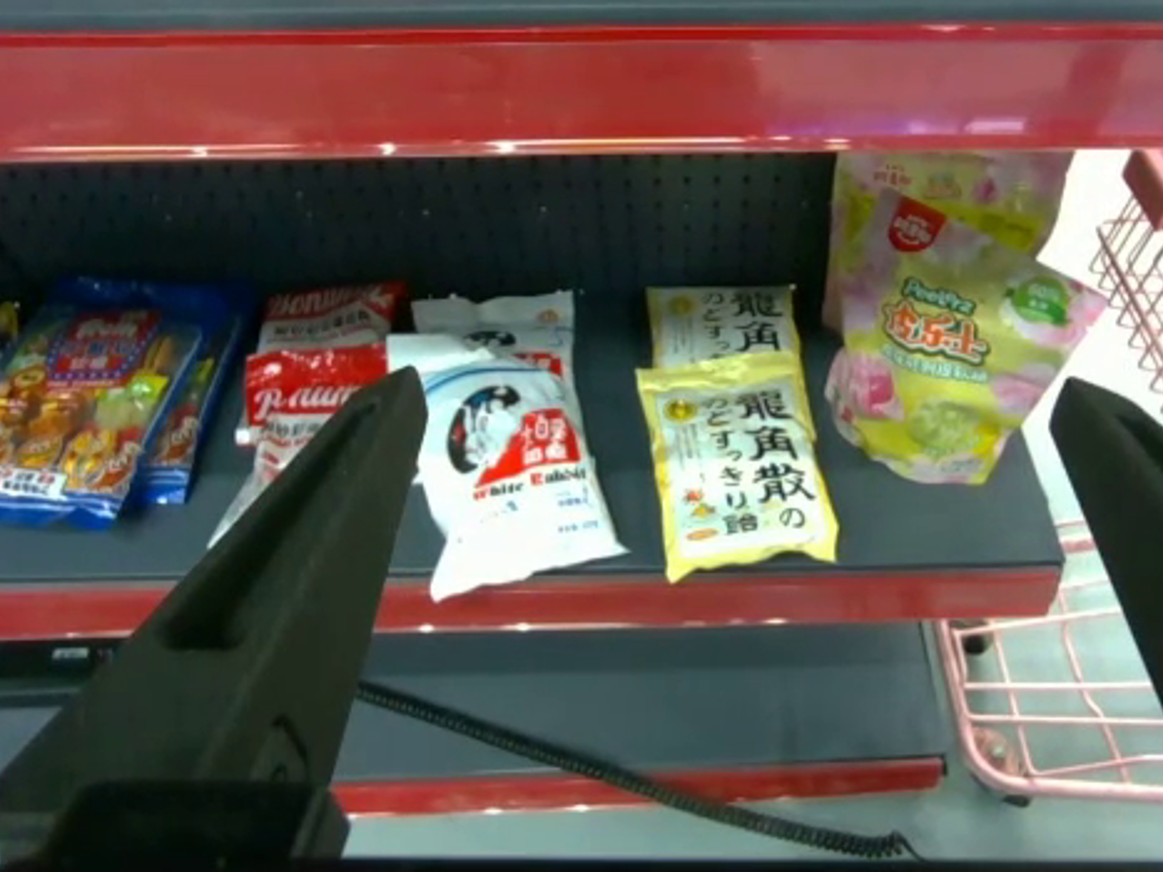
Along the camera's viewing axis, the snack bags is 62 centimetres out.
The snack bags has a width of 12 centimetres.
